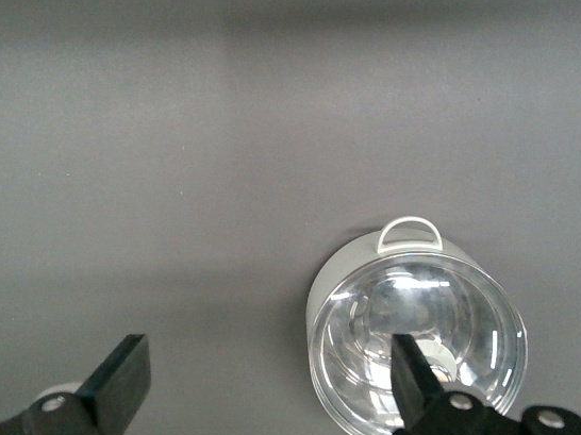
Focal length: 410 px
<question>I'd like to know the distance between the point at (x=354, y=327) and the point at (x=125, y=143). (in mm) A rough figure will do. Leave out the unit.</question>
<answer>410</answer>
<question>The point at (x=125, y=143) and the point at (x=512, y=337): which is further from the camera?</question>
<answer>point at (x=125, y=143)</answer>
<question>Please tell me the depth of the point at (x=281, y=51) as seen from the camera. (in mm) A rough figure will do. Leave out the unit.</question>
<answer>542</answer>
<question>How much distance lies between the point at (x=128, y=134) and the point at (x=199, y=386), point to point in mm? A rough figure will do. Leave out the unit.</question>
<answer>388</answer>
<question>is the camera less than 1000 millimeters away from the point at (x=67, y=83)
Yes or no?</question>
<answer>yes</answer>
